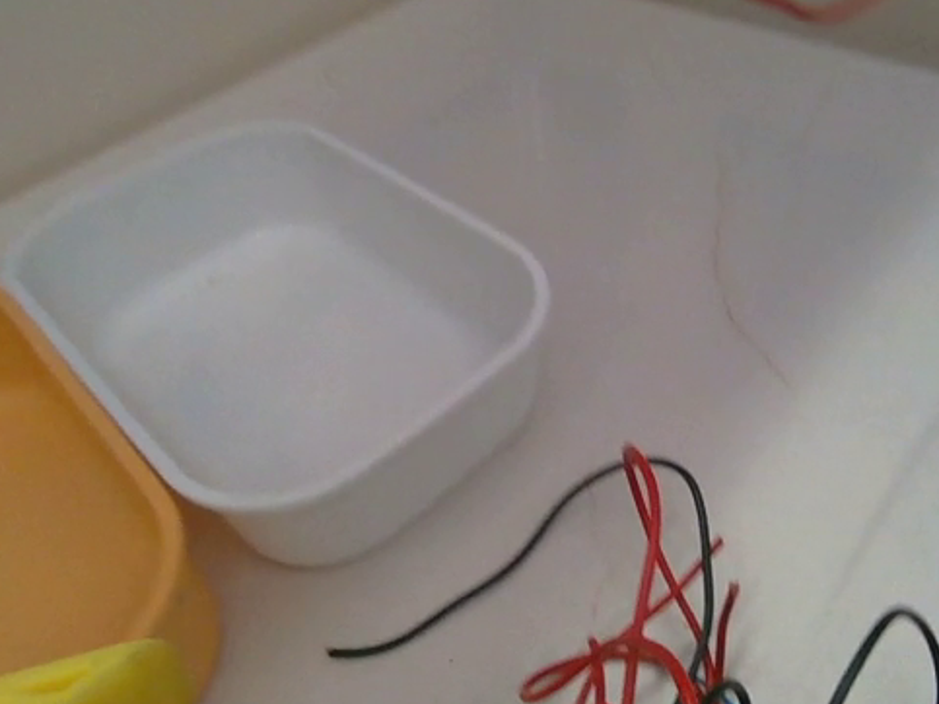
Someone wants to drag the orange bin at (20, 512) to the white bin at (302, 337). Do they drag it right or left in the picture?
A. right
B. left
A

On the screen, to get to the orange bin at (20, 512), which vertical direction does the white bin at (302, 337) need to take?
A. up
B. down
B

